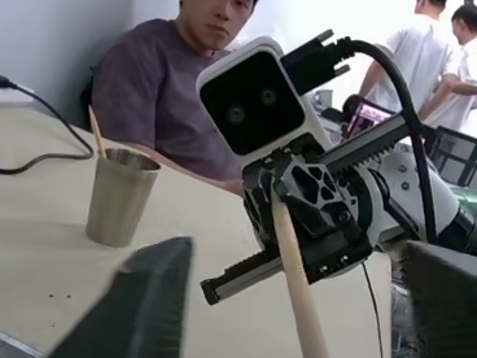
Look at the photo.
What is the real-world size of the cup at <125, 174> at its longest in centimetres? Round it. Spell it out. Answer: ten centimetres
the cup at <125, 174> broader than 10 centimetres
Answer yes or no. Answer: no
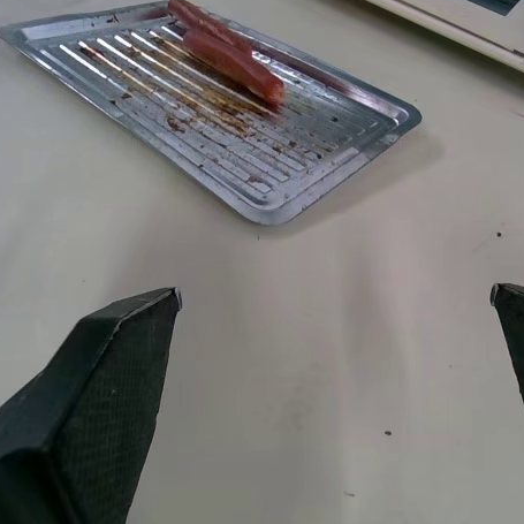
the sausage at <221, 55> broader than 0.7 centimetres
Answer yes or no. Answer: yes
